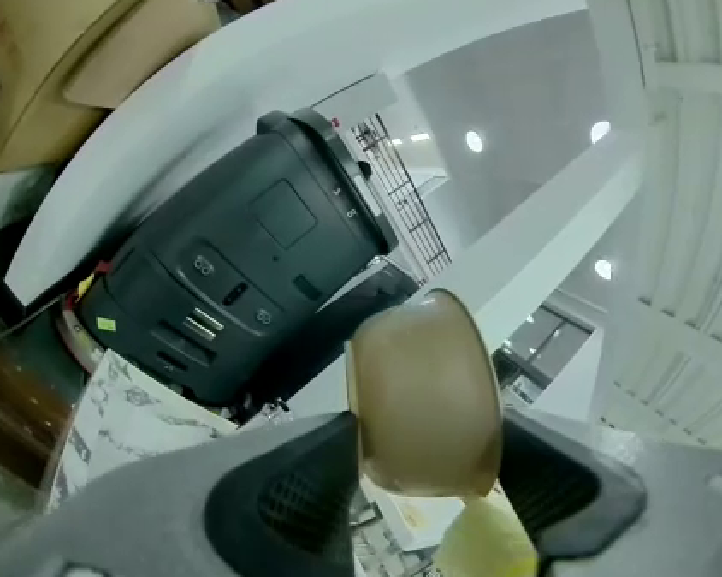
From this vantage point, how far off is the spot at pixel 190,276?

approx. 26.2 in

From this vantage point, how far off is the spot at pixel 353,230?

approx. 30.9 in

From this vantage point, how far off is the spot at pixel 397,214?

approx. 223.7 in

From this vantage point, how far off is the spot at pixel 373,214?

approx. 28.8 in

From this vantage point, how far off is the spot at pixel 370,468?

approx. 4.2 in

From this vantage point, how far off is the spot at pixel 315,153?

approx. 25.5 in

